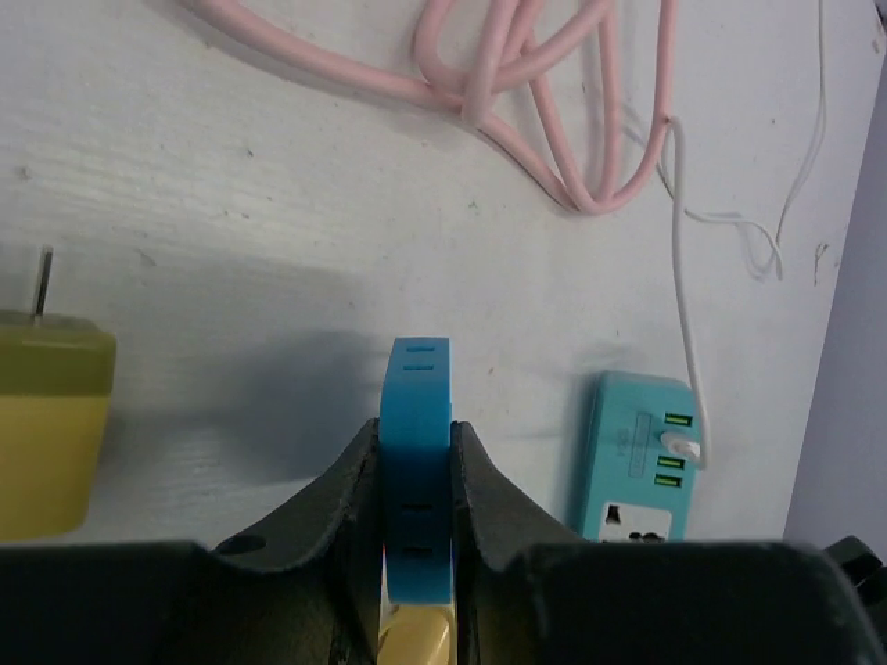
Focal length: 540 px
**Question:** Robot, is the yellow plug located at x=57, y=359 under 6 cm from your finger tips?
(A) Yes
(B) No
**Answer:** B

